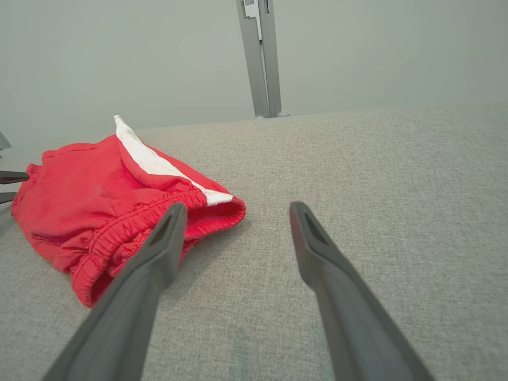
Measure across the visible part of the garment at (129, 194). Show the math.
Real span ≈ 15.0 cm
Opposite edges: (38, 253), (181, 161)
Apparent span = √((181 - 38)² + (253 - 161)²) = 170 px
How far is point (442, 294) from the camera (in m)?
0.14
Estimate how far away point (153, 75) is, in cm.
66.6
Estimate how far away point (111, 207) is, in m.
0.18
